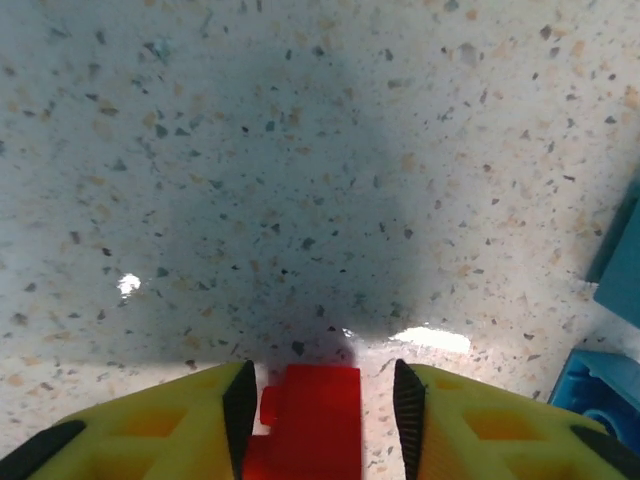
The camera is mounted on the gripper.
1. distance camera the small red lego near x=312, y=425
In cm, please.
8.0 cm.
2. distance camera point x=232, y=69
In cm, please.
7.8 cm.
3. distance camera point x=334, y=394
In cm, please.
8.9 cm.
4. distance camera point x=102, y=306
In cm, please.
9.3 cm.
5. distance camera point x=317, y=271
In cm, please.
9.5 cm.
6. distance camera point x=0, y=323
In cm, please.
9.2 cm.
